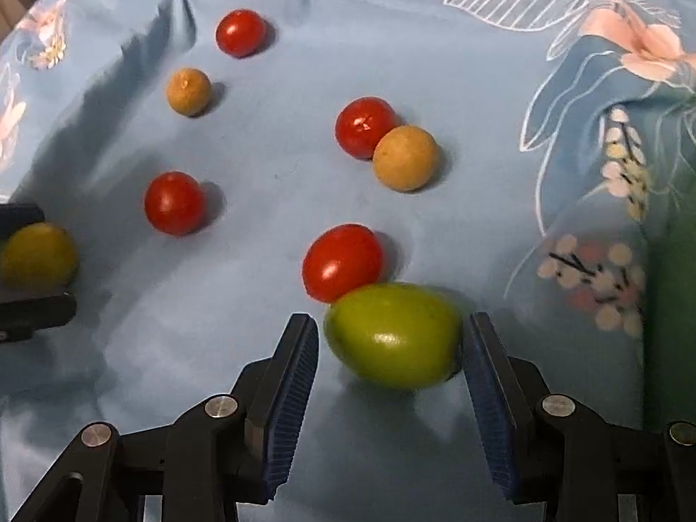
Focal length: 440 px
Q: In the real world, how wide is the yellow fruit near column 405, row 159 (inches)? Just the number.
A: 1.0
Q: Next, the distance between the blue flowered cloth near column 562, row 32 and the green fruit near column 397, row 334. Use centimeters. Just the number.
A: 18.5
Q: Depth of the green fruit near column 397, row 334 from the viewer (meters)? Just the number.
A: 0.116
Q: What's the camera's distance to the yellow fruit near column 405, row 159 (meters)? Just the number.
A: 0.166
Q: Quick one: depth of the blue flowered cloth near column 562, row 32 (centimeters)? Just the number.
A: 21.0
